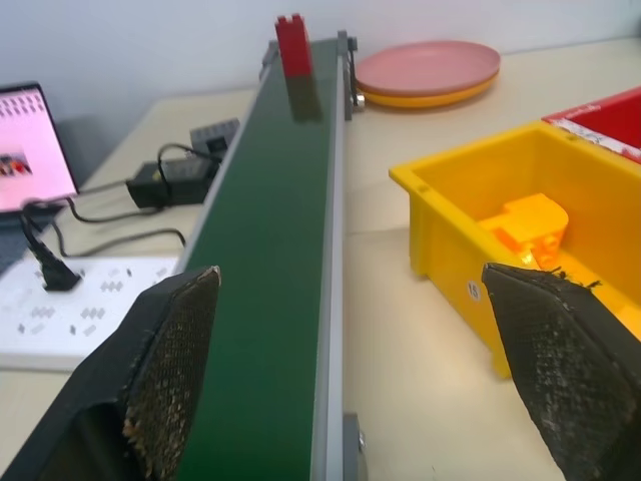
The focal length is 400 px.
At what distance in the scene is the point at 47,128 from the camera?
0.681 m

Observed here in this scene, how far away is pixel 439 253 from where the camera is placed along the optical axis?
24.9 cm

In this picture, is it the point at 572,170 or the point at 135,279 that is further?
the point at 135,279

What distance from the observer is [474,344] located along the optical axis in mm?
243

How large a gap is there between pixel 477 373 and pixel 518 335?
0.161 metres

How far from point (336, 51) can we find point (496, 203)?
33.7 centimetres

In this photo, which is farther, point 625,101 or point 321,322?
point 625,101

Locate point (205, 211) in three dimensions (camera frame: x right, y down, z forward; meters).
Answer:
(-0.077, -0.020, 0.267)

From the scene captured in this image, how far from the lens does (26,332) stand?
0.279 metres

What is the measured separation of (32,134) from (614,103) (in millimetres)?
823

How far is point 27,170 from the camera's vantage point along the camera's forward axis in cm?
71.0

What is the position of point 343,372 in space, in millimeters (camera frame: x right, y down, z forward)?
(9, 54, 162)

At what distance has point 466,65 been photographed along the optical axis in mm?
549

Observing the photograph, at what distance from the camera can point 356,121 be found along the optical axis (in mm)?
509

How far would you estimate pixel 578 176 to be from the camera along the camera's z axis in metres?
0.252

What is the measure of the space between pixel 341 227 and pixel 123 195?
327 mm

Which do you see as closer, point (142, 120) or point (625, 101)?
point (625, 101)

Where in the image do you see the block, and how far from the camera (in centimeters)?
(292,45), 45.0 centimeters
